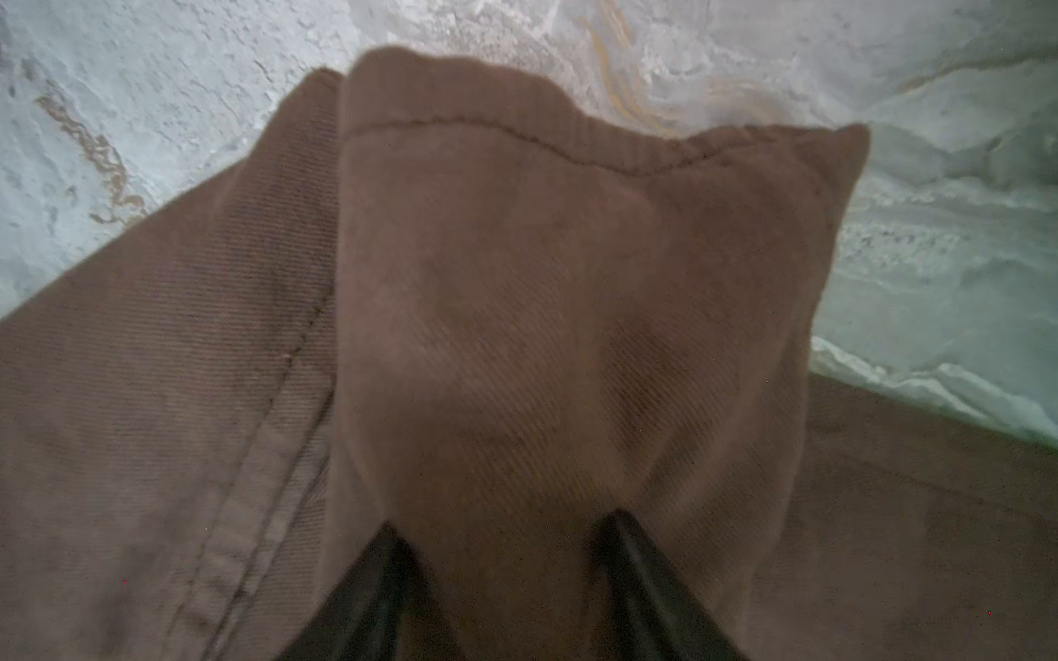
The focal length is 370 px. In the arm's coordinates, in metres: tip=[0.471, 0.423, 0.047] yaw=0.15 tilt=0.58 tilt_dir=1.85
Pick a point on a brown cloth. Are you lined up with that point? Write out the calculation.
Brown cloth: at (211, 453)
Spot straight below the gripper: (506, 498)
Error right in the image ≈ -0.079 m
Error up in the image ≈ 0.018 m
Image right, in the arm's axes = (cos(yaw), sin(yaw)) = (cos(0.15), sin(0.15)) = (0.989, 0.149)
Image up, in the arm's axes = (-sin(yaw), cos(yaw)) = (-0.149, 0.989)
Move = error right × image right + error up × image up = -0.079 × (0.989, 0.149) + 0.018 × (-0.149, 0.989) = (-0.081, 0.006) m
Goal = tip + move = (0.471, 0.423) + (-0.081, 0.006) = (0.390, 0.429) m
Length of the move = √((-0.081)² + 0.006²) = 0.081 m
Lined up (within 0.02 m)? 0.081 ≥ 0.02, so no
